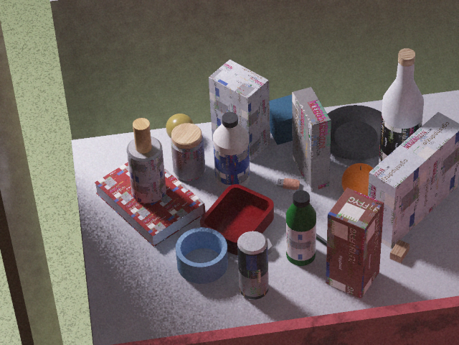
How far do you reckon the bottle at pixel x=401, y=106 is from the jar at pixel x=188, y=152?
0.41 m
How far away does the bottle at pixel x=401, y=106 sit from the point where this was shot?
2.63 m
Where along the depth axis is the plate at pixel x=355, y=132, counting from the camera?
2.86 m
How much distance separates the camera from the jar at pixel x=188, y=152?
2.72 m
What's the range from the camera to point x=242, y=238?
2.51 m
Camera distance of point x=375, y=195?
2.59 m
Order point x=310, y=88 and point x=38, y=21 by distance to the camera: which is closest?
Point x=310, y=88
